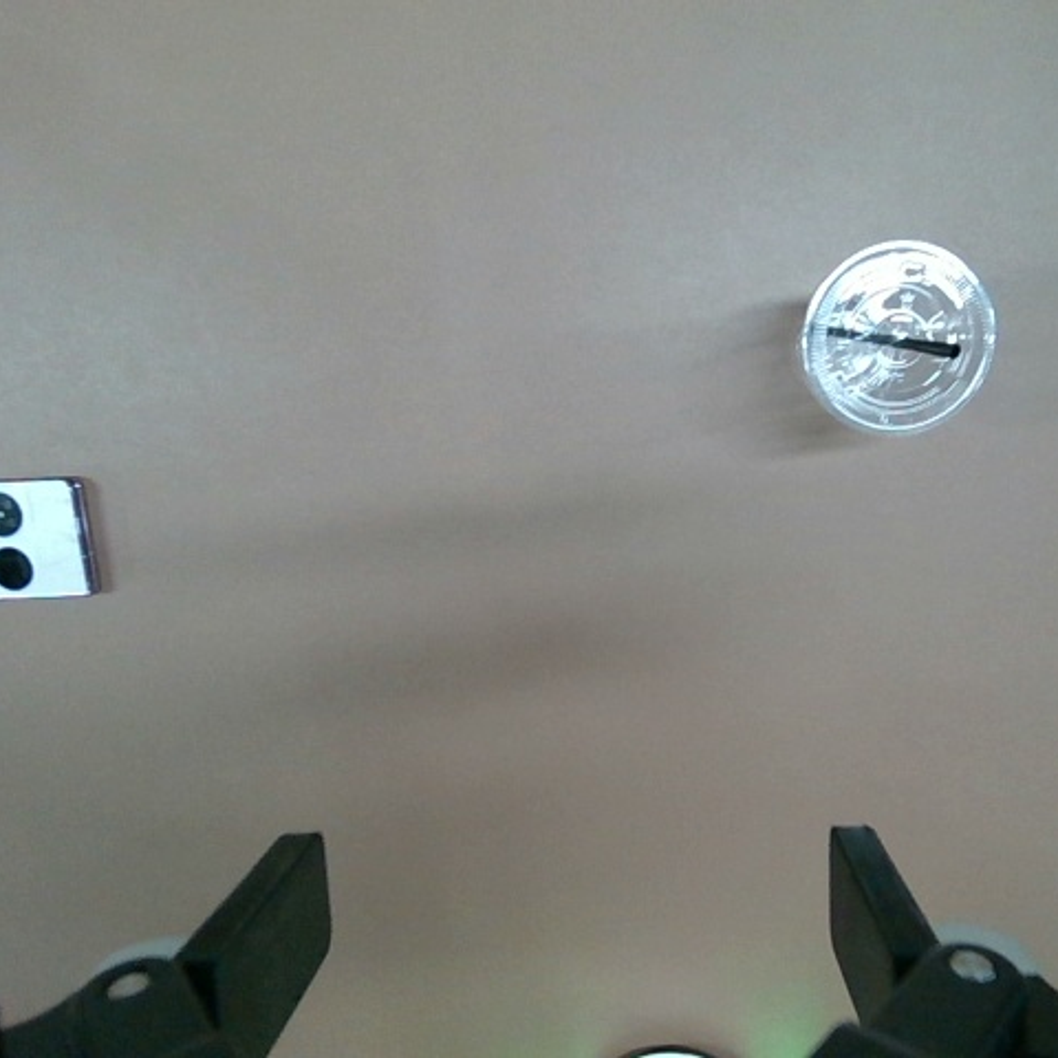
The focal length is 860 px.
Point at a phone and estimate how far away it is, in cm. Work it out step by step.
Location: (34, 541)
Edges: (25, 480), (41, 598)
Span in the image = √((41 - 25)² + (598 - 480)²) = 119 px
Physical span ≈ 8.6 cm
Depth = focal length · physical span / span in the image = 860 · 8.6 / 119 = 62.2 cm
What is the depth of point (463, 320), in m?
0.58
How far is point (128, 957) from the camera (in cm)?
68.9
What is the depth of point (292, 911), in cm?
13.4
